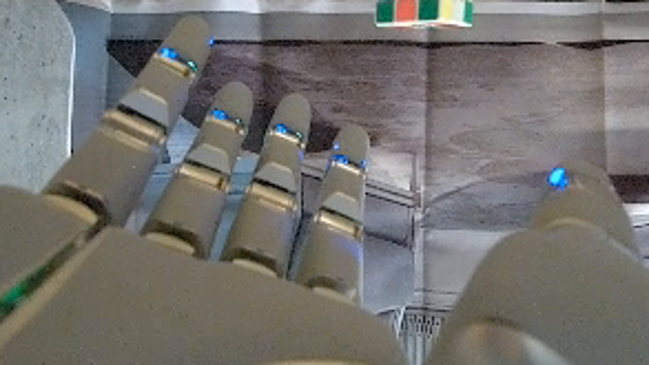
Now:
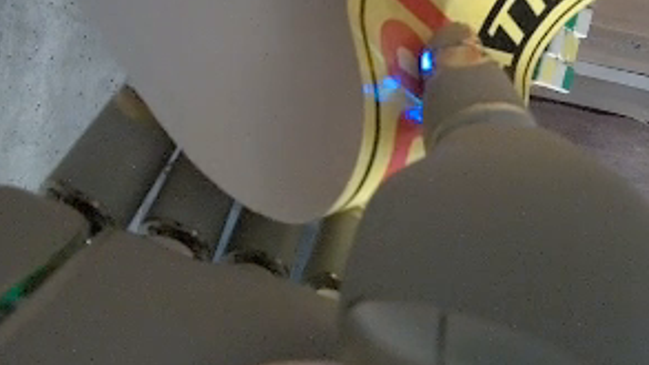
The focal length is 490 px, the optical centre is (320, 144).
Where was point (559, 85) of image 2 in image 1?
[460, 19]
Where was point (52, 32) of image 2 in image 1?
out of view
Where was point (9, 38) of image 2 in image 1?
out of view
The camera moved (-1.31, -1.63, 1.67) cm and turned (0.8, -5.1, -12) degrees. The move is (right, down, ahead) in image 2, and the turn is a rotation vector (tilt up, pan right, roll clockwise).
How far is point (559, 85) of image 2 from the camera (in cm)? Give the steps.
In image 1: (460, 19)
Lens distortion: small, but non-square pixels can throw off triangulation
Depth by eye ≈ 33.8 cm
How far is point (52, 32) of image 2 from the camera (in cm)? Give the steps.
In image 1: out of view, so can't triangulate
Depth by eye ≈ 67.3 cm
